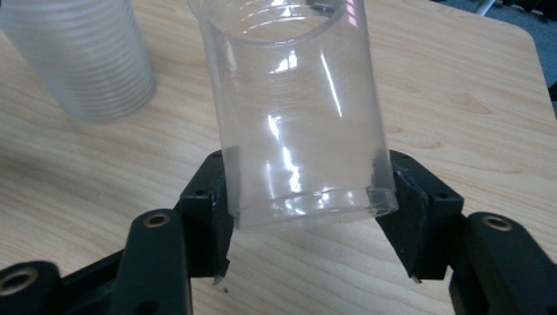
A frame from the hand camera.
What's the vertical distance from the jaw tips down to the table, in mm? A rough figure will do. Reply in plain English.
I'd estimate 78 mm.
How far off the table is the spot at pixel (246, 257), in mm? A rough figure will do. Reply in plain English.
It's 0 mm up.
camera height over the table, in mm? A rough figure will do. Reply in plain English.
It's 173 mm up.
